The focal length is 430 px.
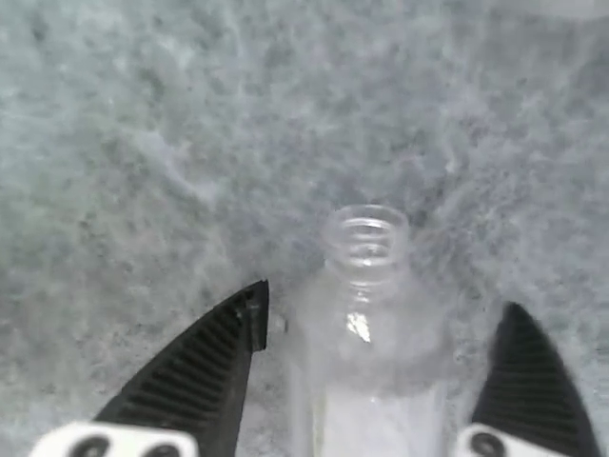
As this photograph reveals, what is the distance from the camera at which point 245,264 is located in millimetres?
124

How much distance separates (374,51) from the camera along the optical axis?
10.3 centimetres

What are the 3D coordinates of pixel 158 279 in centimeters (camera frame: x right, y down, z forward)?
(-4.5, 1.5, 12.4)

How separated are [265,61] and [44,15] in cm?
5.0

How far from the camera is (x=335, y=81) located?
0.346 ft

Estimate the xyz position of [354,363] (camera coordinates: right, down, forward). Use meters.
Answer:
(0.013, 0.041, 0.131)

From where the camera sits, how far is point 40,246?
11.8 cm

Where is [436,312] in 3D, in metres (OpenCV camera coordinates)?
(0.038, 0.026, 0.133)

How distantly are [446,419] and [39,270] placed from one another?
13.5 centimetres

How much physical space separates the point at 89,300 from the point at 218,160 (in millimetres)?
58

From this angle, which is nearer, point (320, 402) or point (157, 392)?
point (157, 392)

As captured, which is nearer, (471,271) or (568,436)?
(568,436)

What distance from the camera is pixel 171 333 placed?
132mm

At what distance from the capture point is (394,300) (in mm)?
125

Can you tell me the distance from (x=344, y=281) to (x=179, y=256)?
4.7cm

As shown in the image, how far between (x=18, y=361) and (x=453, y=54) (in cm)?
15.3

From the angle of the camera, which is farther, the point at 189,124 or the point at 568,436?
the point at 189,124

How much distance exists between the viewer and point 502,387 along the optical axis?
3.51 inches

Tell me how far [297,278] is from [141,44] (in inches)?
2.83

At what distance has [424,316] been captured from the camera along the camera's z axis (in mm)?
130

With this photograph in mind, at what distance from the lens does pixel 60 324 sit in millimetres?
128
